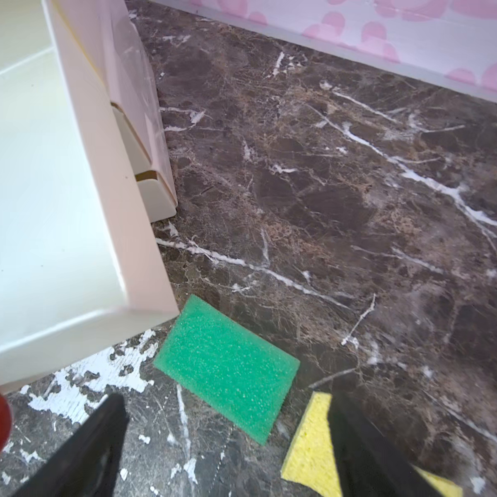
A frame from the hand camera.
**Question:** If a vertical line swept across the image from left to right, which would it hit last: the green sponge near (232,368) or the yellow sponge near (310,463)? Format: JSON
**Answer:** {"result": "the yellow sponge"}

**Question:** Sweeping the yellow sponge near (310,463) farther from the green sponge near (232,368): fingers go on which side of the yellow sponge near (310,463), right or left, in the camera view? Format: JSON
**Answer:** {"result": "left"}

**Question:** Which of the yellow sponge near (310,463) or the green sponge near (232,368) sits with a smaller gap to the image's lower border? Format: JSON
**Answer:** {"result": "the yellow sponge"}

